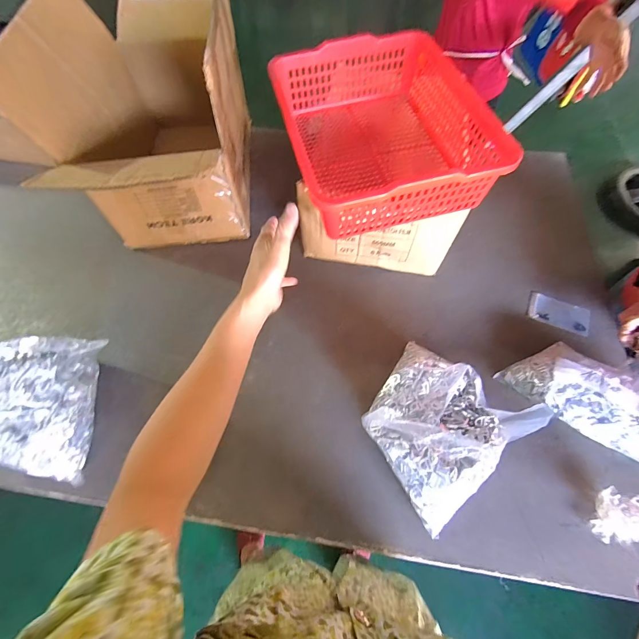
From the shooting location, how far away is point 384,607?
1.368 feet

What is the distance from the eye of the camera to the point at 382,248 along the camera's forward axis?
80.4cm

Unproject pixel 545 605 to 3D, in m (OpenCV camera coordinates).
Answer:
(0.749, 0.946, 1.064)

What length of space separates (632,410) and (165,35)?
162.5 cm

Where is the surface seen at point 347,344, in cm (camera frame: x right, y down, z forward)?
(6.8, 6.2, 78.8)

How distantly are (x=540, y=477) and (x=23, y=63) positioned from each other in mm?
1353

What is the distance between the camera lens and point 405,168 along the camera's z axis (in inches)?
28.30

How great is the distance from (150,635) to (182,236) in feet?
2.885

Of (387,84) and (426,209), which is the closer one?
(426,209)

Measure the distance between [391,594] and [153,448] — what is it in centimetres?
41.4

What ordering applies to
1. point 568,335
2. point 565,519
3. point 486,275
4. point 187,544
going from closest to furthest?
point 565,519 → point 568,335 → point 486,275 → point 187,544

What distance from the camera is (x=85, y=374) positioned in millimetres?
688

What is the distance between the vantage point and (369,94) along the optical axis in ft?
2.708

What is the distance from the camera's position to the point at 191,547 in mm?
1134

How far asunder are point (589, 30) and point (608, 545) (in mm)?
1133

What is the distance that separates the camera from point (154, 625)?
0.553 ft

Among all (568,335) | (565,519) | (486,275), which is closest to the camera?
(565,519)

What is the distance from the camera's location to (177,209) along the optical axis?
823 millimetres

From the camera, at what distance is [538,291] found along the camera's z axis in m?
0.855

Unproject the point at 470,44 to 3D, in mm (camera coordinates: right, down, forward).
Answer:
(466, -845, 990)

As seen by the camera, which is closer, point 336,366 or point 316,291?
point 336,366

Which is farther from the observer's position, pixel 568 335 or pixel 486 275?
pixel 486 275

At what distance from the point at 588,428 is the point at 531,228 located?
572 millimetres
